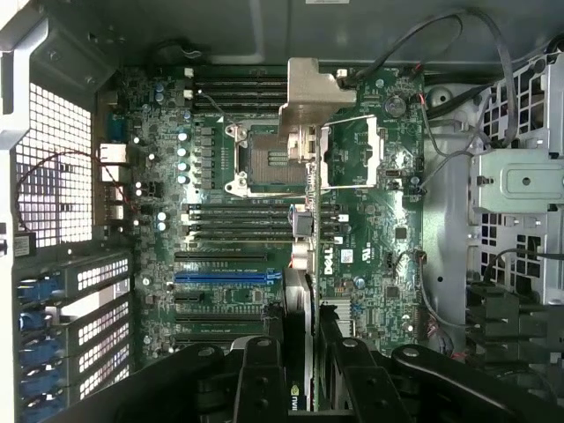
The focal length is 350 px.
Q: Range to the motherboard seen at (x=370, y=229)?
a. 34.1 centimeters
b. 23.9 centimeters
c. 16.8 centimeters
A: a
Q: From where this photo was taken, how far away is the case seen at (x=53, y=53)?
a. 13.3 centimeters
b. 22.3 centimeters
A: b
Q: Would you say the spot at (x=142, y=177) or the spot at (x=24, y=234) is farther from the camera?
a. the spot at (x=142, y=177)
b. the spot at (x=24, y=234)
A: a
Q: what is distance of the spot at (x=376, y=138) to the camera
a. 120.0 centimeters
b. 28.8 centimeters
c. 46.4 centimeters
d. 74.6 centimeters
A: b
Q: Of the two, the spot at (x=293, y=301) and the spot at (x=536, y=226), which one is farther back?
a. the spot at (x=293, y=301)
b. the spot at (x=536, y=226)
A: b
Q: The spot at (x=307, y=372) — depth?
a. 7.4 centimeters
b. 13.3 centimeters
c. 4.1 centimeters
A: b
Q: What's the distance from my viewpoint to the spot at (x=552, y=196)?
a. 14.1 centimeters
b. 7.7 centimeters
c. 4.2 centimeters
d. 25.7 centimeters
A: d
